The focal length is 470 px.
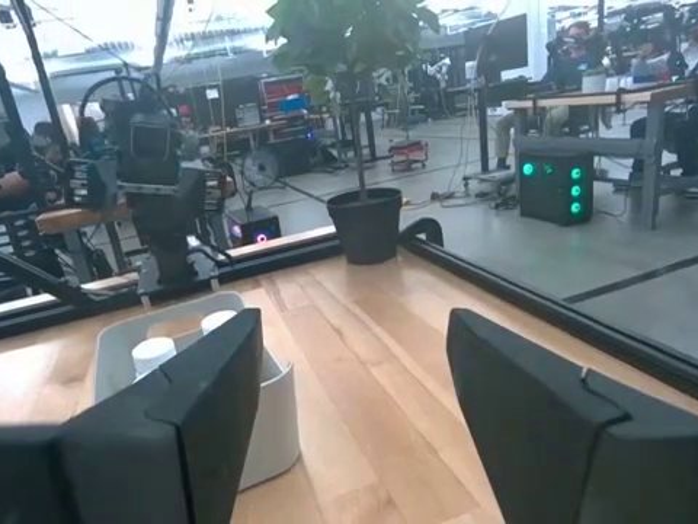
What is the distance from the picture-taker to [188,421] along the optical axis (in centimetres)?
6.0

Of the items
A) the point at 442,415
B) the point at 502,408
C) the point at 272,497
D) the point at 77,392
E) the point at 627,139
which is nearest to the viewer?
the point at 502,408

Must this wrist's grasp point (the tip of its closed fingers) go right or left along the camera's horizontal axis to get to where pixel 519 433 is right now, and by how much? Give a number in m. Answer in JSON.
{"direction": "right", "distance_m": 0.026}

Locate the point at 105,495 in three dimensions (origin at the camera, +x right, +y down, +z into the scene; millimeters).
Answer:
(-21, 21, 40)

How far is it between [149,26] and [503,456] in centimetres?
465.7

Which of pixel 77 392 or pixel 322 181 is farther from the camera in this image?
pixel 322 181

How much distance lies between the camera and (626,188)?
3.46 m

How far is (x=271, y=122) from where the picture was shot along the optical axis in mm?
4801

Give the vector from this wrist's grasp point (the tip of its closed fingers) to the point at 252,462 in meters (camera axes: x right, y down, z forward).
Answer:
(-0.068, 0.118, 0.208)

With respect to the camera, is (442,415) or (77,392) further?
(77,392)

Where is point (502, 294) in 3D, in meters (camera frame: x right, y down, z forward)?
(0.179, 0.038, 0.568)

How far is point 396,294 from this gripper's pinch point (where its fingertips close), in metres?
0.51

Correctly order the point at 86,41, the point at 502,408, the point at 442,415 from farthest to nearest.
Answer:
the point at 86,41
the point at 442,415
the point at 502,408

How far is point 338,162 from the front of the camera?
522.0 cm

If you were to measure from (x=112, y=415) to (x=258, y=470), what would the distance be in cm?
29.4

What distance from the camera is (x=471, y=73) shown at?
4367mm

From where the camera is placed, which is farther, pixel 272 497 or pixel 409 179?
pixel 409 179

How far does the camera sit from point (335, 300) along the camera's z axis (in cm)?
62.8

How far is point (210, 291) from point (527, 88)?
397.6cm

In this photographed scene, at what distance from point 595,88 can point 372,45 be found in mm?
3443

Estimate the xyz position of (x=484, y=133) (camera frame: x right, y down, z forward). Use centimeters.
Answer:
(127.3, -121.6, 455.2)

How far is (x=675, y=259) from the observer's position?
8.797ft

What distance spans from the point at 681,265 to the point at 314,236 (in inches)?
99.54

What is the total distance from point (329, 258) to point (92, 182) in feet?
1.28

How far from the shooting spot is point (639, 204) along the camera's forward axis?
346.9 centimetres

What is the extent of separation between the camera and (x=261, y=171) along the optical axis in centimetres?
486.8

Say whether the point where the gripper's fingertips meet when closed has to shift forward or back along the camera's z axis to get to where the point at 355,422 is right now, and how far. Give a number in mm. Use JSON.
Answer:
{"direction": "forward", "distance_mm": 279}
